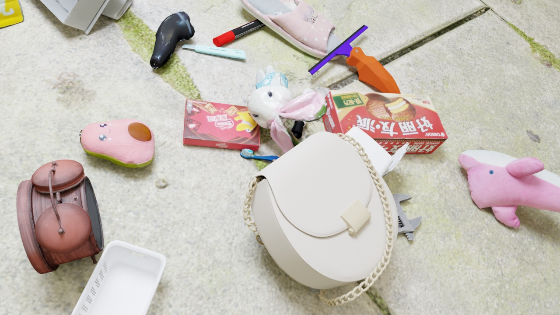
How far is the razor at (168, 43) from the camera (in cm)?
77.3
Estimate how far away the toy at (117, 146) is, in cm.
62.6
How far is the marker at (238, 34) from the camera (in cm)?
86.5
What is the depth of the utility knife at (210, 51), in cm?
81.6
